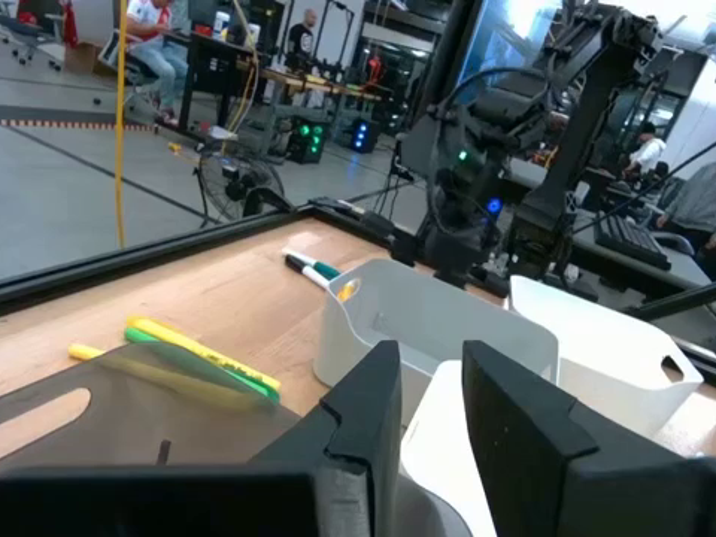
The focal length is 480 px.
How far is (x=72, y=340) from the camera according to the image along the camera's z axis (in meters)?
0.364

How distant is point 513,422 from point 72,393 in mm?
329

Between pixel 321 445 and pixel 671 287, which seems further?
pixel 671 287

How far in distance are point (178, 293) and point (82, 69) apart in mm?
4699

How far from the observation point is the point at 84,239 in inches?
83.54

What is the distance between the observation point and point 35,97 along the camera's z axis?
362.1 centimetres

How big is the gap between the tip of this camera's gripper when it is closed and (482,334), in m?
0.355

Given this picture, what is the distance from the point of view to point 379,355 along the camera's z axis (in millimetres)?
97

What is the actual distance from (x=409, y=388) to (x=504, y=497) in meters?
0.266

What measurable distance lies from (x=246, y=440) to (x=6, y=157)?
120.56 inches

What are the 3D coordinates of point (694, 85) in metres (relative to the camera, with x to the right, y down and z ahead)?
(2.473, -1.344, 3.411)

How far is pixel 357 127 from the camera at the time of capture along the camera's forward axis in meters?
4.232

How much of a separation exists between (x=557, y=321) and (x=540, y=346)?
105 mm

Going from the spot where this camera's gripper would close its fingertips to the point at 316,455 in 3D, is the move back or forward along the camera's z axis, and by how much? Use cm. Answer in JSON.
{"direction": "back", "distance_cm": 4.9}

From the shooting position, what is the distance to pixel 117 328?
1.287 feet

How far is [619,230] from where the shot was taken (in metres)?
1.115

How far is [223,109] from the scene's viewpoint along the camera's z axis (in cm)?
357.7

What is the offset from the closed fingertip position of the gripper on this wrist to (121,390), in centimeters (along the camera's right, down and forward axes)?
(-17.6, 6.3, 22.6)

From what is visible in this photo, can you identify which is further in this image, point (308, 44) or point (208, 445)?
point (308, 44)

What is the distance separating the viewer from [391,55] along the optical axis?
12.552ft

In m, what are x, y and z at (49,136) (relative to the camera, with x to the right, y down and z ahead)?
(-1.971, -0.846, 3.177)

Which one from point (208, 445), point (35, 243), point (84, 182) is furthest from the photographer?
point (84, 182)

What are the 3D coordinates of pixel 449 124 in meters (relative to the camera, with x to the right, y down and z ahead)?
(0.087, -0.135, 0.451)

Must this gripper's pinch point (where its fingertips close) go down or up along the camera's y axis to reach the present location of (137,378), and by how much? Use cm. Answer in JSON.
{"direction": "down", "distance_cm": 5.8}

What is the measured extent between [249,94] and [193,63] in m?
0.463

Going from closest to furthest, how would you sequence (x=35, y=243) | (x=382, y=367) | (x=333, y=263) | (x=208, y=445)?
(x=382, y=367) < (x=208, y=445) < (x=333, y=263) < (x=35, y=243)

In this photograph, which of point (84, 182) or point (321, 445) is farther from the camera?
point (84, 182)
